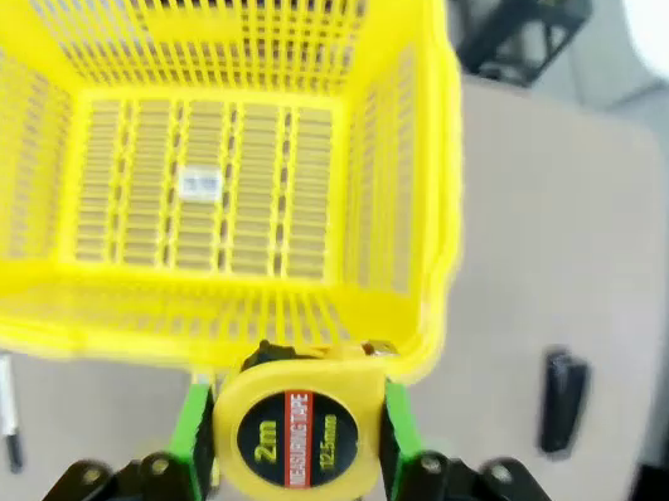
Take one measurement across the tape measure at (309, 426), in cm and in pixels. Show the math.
Actual size ≈ 4.8 cm
Edges: (212, 421), (378, 430)
Size in pixels = √((378 - 212)² + (430 - 421)²) = 166 px
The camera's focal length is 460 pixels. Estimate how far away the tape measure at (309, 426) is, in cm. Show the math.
Depth = focal length × actual size / size in pixels = 460 × 4.8 / 166 = 13.3 cm
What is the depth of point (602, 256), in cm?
45.5
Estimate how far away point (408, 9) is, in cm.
26.9
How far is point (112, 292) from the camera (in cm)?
35.9
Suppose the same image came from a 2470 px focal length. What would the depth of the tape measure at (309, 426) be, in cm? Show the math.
Depth = focal length × actual size / size in pixels = 2470 × 4.8 / 166 = 71.4 cm
